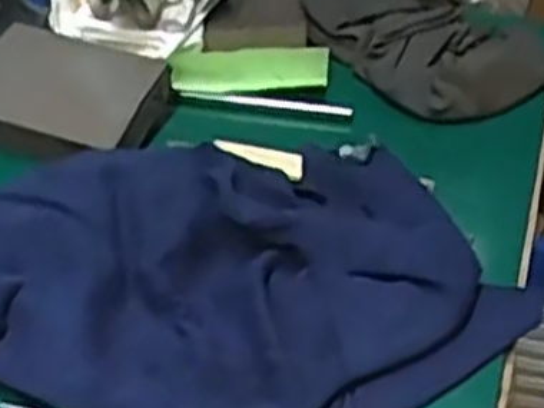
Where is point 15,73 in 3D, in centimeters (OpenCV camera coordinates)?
(-14.3, -7.3, 56.5)

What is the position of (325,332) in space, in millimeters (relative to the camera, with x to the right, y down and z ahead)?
(24, 57, 437)

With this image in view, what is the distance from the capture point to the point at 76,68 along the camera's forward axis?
21.97 inches

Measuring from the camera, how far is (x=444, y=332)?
0.449m

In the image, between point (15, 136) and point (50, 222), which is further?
point (15, 136)

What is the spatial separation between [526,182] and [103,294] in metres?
0.268

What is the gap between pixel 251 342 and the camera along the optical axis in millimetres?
439

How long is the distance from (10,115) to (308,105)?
168 mm

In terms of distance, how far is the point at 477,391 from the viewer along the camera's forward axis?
43.3cm

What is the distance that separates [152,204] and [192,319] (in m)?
0.067

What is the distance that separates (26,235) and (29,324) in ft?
0.132

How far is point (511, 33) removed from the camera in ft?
2.196

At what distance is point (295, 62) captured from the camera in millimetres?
600

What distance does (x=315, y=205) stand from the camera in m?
0.490

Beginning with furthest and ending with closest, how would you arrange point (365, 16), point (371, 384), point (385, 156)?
point (365, 16)
point (385, 156)
point (371, 384)

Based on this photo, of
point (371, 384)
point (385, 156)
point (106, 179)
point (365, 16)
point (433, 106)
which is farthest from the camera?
point (365, 16)

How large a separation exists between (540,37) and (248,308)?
35.9 centimetres

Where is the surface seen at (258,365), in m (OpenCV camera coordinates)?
(-0.006, 0.070, 0.429)

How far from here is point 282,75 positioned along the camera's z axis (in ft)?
1.992

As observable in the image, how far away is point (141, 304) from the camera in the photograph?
0.459 meters

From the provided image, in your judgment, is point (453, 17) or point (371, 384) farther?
point (453, 17)

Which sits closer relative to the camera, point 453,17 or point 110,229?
point 110,229

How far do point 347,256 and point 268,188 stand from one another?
0.059 m
